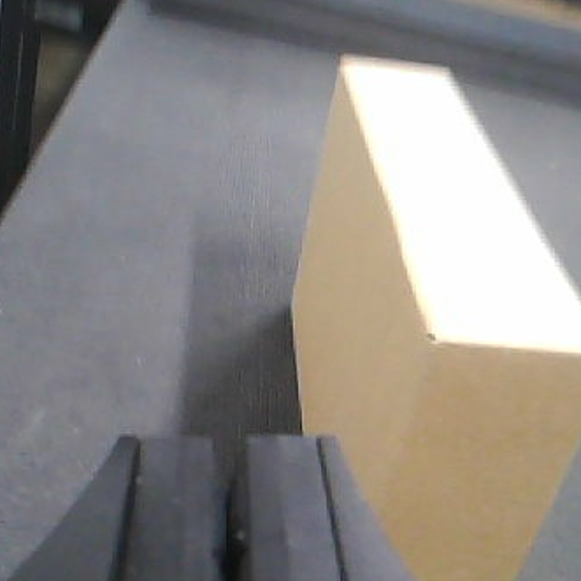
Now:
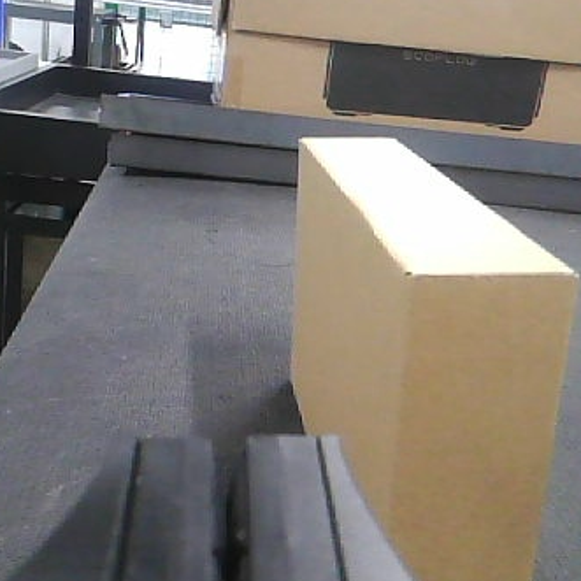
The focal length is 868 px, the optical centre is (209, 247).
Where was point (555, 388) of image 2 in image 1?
[566, 463]
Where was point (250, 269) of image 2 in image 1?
[268, 154]
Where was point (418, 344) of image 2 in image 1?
[430, 407]
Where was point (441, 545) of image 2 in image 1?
[413, 579]
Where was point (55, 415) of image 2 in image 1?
[45, 321]
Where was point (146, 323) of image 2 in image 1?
[151, 214]
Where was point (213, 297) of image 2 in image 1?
[224, 188]
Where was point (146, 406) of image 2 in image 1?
[139, 321]
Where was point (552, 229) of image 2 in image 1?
out of view
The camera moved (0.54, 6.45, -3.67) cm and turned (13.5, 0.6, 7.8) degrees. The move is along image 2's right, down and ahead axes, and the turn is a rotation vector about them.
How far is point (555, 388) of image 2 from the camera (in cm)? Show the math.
In image 1: (566, 463)
Lens distortion: small
Without the rotation = (566, 463) rotated by (-13.5, -0.6, -7.8) degrees = (628, 639)
Parallax in y = 639 - 388 = 251 px
Pixels from centre = 639 - 247 = 392 px
Depth = (focal length · move down - pixels from centre · move ahead) / parallax = (868 · 6.45 - 392 · (-3.67)) / 251 = (5598.6 - (-1438.64)) / 251 = 7037.24 / 251 = 28.0 cm
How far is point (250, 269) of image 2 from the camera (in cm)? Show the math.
In image 1: (268, 154)
Lens distortion: small
Without the rotation = (268, 154) rotated by (-13.5, -0.6, -7.8) degrees = (260, 352)
Parallax in y = 352 - 269 = 83 px
Pixels from centre = 352 - 247 = 105 px
Depth = (focal length · move down - pixels from centre · move ahead) / parallax = (868 · 6.45 - 105 · (-3.67)) / 83 = (5598.6 - (-385.35)) / 83 = 5983.95 / 83 = 72.1 cm
